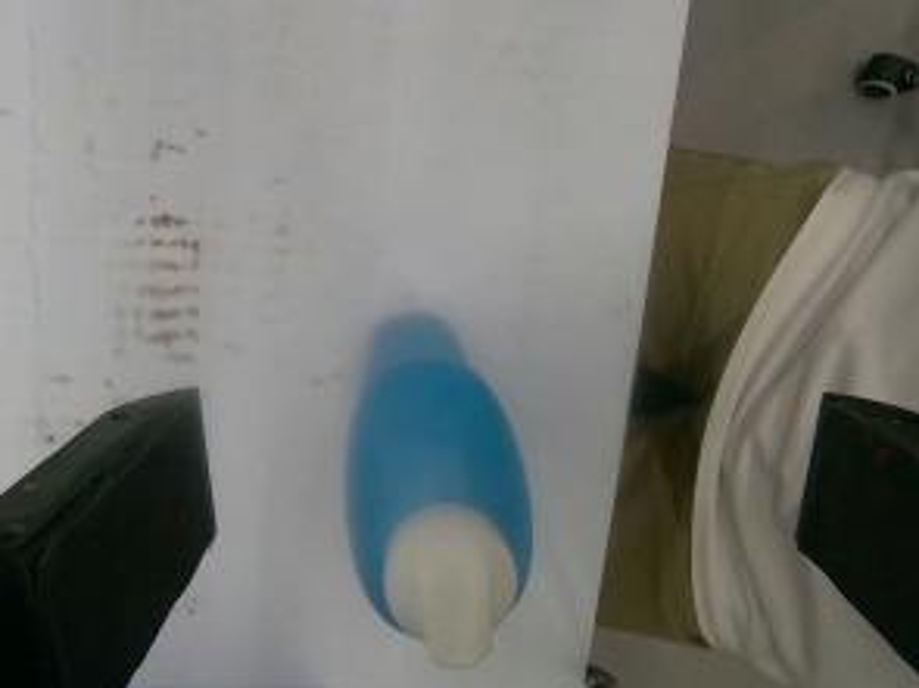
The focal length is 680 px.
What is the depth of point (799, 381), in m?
0.43
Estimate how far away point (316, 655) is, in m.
0.38
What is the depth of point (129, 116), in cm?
32.1
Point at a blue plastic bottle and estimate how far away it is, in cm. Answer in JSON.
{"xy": [437, 487], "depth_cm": 18.6}
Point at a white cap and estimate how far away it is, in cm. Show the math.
Location: (453, 574)
Opposite edges: (399, 528), (496, 625)
Size in the image = sqrt((496 - 399)^2 + (625 - 528)^2) = 137 px
Physical size: about 3.4 cm
Depth = focal length * physical size / size in the image = 680 * 3.4 / 137 = 16.9 cm
